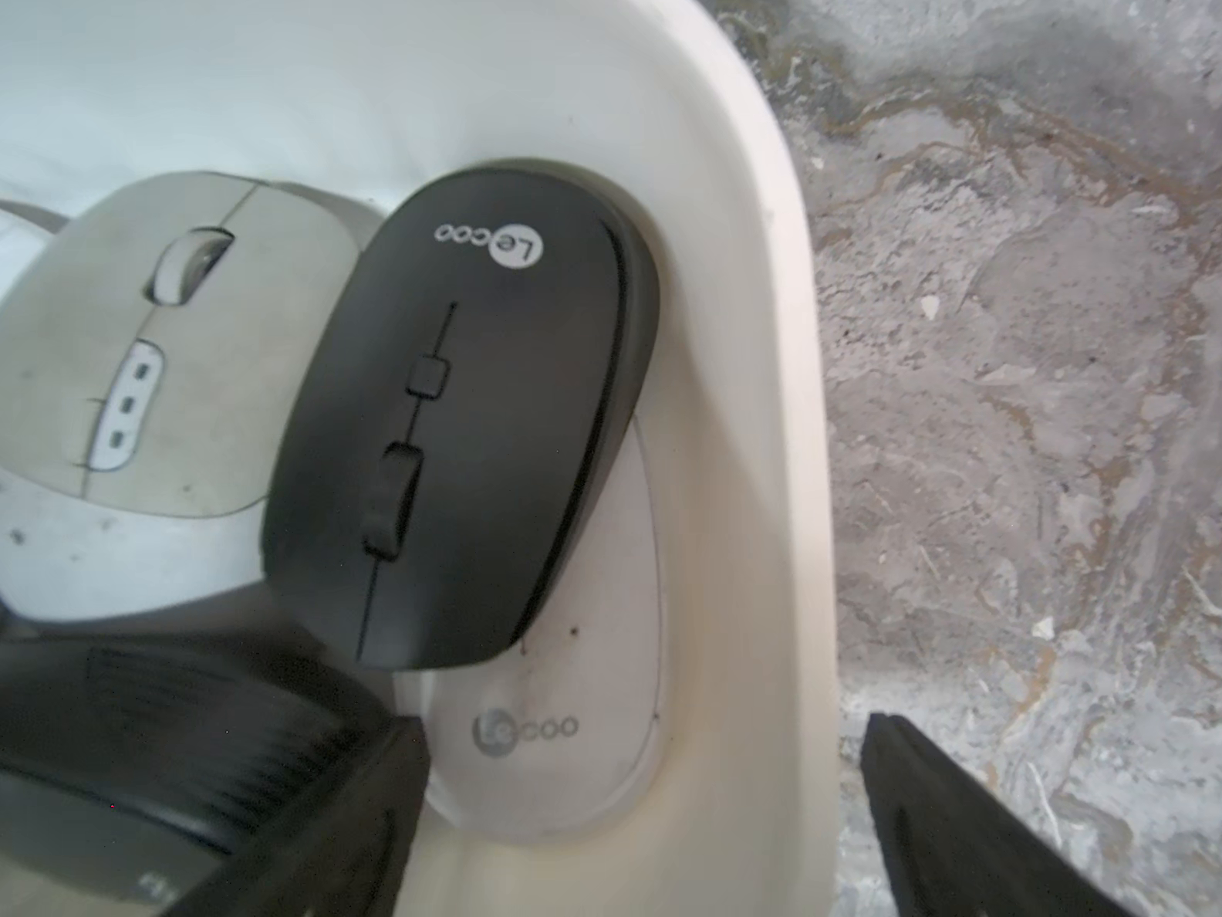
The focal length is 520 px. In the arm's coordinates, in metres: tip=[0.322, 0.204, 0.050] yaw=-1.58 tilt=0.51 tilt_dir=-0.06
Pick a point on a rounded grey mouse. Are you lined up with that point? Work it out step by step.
Rounded grey mouse: pixel (139, 374)
Going straight down, the gripper lands at: (648, 658)
Offset right in the picture ≈ -0.099 m
Offset up in the picture ≈ 0.063 m
Picture right, in the arm's axes = (cos(yaw), sin(yaw)) = (cos(-1.58), sin(-1.58)) = (-0.009, -1.000)
Picture up, in the arm's axes = (-sin(yaw), cos(yaw)) = (1.000, -0.009)
Move = offset right × picture right + offset up × picture up = -0.099 × (-0.009, -1.000) + 0.063 × (1.000, -0.009) = (0.064, 0.098) m
New position = tip + move = (0.322, 0.204) + (0.064, 0.098) = (0.386, 0.302) m
Distance to move = √(0.064² + 0.098²) = 0.117 m
Lined up (within 0.02 m)? 0.117 ≥ 0.02, so no
